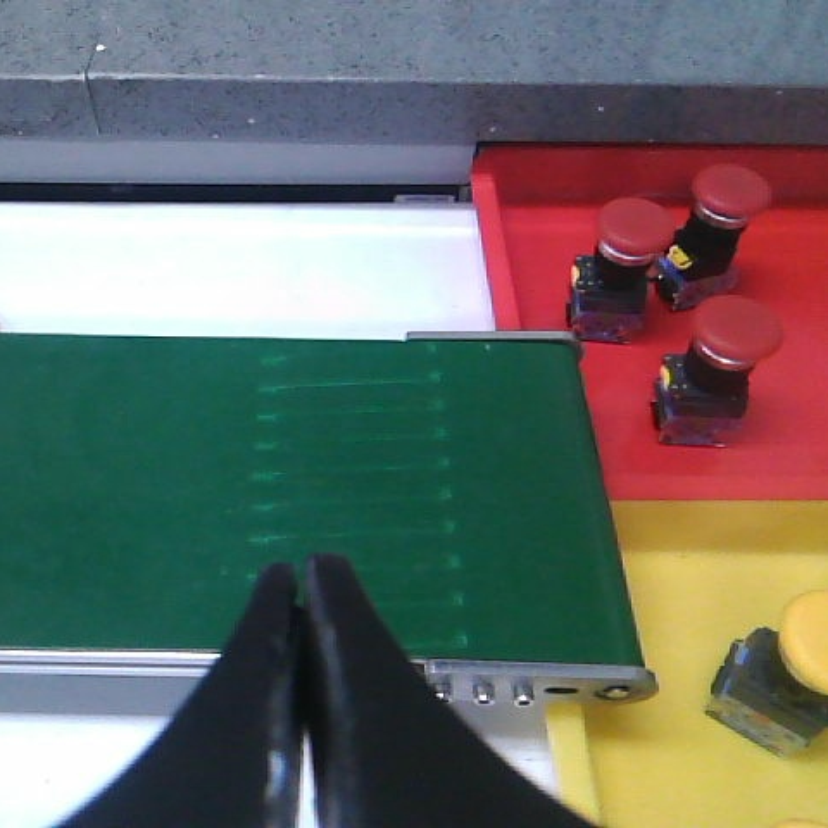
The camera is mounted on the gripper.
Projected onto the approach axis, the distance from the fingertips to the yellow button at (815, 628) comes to 15.1 centimeters.
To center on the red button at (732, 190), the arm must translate right.
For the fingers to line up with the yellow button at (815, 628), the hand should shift 17.4 centimeters to the right.
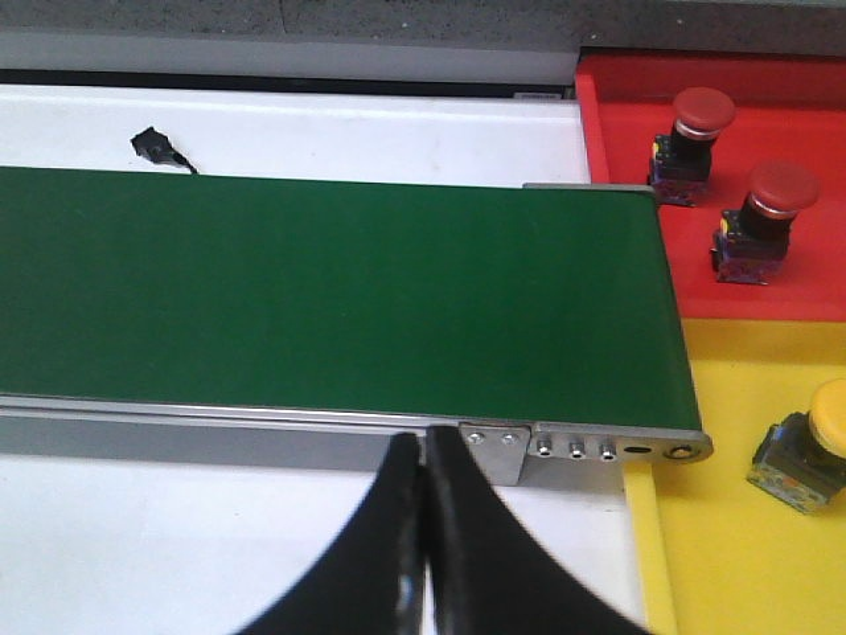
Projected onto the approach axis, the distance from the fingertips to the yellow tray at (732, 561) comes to 16.1 centimeters.
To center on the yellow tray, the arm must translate right.
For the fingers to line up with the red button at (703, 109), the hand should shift 17.2 centimeters to the right.
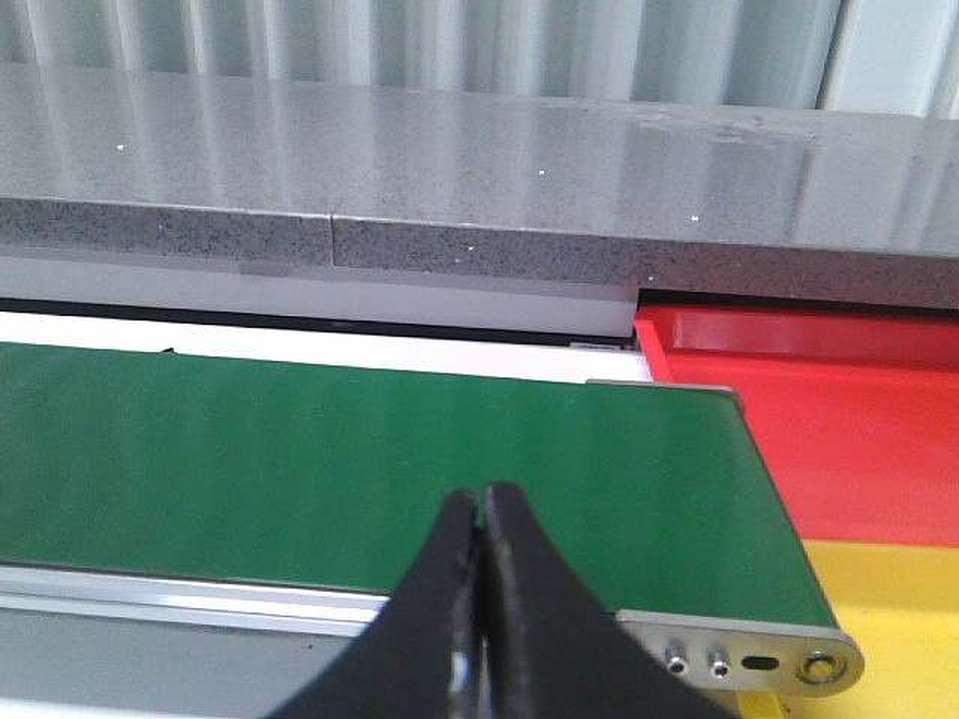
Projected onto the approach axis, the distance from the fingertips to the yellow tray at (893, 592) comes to 17.8 centimeters.
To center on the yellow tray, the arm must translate right.
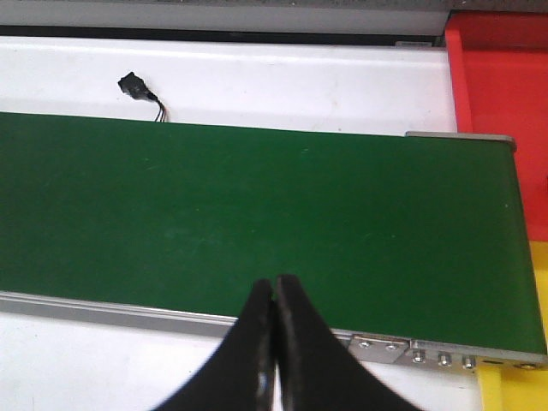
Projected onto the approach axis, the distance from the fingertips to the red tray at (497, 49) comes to 36.6 centimeters.
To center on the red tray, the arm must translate right.
